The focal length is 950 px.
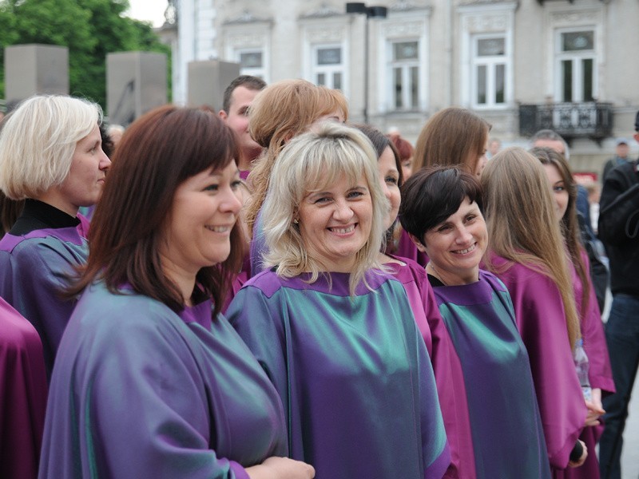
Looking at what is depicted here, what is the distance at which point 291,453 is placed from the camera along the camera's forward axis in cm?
268

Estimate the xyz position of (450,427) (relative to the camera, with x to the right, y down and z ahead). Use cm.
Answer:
(45, 64, 322)

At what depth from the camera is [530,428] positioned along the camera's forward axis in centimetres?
352

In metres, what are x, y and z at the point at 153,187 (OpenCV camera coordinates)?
(-0.38, -0.12, 2.17)

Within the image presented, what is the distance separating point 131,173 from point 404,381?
1096mm

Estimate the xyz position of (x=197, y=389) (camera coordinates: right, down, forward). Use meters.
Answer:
(-0.27, 0.33, 2.10)

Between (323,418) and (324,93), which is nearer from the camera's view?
(323,418)

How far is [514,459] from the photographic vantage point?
11.4 ft

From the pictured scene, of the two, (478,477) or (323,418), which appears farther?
(478,477)

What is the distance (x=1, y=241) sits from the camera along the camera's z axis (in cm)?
311

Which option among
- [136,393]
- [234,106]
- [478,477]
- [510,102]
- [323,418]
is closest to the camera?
[136,393]

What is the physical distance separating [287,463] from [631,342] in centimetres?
357

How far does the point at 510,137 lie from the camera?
25.2 meters

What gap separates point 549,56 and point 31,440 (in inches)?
923

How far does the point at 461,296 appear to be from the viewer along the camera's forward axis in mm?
3527

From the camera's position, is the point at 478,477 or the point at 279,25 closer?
the point at 478,477

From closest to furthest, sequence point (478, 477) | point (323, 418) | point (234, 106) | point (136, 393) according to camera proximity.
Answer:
point (136, 393) → point (323, 418) → point (478, 477) → point (234, 106)

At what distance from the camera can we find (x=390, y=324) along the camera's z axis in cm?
288

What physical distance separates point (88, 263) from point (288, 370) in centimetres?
72

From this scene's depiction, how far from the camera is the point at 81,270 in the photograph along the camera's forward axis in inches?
94.3

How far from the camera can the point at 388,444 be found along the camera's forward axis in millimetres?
2762

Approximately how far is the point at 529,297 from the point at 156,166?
208cm

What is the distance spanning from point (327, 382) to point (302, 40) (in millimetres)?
24863
